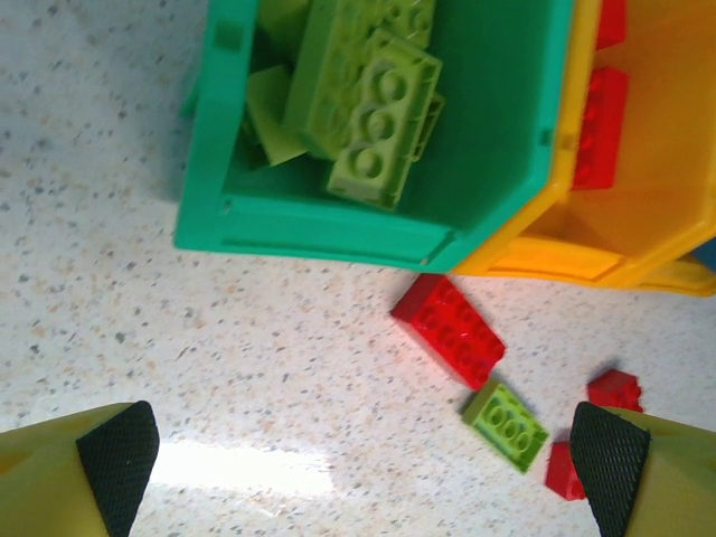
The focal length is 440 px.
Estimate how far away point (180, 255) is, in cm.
17.8
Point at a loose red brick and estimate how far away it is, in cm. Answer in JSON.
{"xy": [448, 331], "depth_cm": 22.2}
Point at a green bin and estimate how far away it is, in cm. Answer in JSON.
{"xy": [313, 218], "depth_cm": 15.6}
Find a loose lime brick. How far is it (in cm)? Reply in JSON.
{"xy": [506, 423], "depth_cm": 26.1}
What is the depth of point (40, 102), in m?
0.151
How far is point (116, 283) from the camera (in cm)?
16.9
